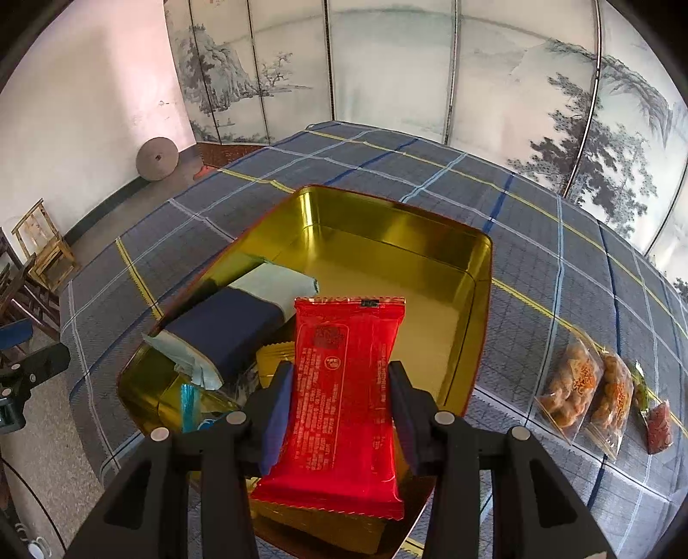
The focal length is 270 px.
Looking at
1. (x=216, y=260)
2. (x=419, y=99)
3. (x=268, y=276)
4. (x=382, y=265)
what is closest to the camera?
(x=216, y=260)

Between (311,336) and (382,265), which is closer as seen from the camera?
(311,336)

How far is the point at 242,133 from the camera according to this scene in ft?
4.41

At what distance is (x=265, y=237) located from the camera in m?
0.21

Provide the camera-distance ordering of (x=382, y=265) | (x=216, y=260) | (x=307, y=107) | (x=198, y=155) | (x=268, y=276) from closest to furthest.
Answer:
(x=216, y=260) < (x=268, y=276) < (x=382, y=265) < (x=307, y=107) < (x=198, y=155)

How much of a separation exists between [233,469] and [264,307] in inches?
4.60

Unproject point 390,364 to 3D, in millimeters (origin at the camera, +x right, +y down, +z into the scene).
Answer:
(22, 29, 110)

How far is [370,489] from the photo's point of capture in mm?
80

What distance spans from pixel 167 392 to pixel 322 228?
20.3 centimetres

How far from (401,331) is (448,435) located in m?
0.12

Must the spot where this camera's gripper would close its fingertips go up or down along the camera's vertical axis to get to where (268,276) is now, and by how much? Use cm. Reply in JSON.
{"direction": "up", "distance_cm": 5.2}

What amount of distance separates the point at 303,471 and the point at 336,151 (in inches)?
18.00

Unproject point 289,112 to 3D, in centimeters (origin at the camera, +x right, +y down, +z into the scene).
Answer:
(-24.5, -92.0, 106.3)

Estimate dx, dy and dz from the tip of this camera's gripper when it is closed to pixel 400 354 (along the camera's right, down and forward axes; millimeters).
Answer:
(41, 3, 46)

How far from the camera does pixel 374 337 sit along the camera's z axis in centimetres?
12.2

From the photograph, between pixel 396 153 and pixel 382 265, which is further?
pixel 396 153

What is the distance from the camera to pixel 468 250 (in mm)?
198

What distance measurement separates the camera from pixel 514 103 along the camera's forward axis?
0.54m

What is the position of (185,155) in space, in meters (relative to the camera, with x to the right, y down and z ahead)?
(-1.668, -1.555, 2.220)

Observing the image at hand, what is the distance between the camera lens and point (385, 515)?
0.242 ft

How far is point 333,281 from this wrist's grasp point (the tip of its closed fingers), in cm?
10.2

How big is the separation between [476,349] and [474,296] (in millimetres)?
85

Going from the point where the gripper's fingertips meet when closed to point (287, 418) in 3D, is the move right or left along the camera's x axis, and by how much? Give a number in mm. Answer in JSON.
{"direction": "left", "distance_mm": 21}

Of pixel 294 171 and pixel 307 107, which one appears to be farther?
pixel 307 107

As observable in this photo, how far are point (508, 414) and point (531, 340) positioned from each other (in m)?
0.07

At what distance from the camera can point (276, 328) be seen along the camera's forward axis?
159 mm

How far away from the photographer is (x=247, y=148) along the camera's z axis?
4.657ft
